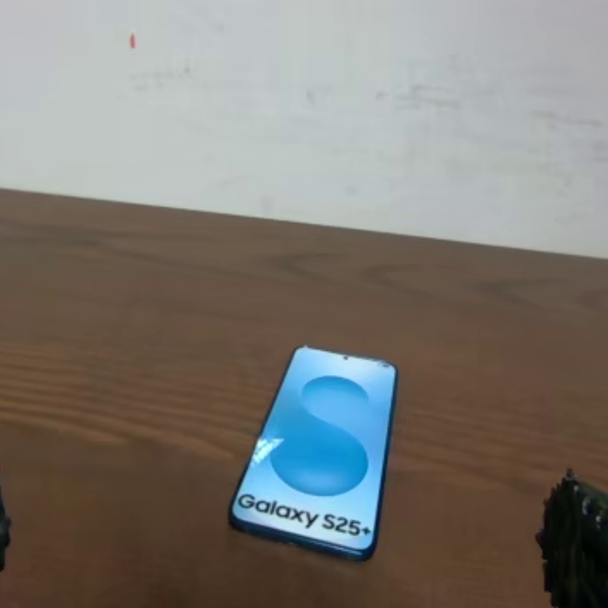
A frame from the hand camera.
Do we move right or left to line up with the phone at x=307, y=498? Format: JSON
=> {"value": "right"}
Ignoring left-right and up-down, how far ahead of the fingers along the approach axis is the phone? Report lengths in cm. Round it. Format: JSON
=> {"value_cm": 15}
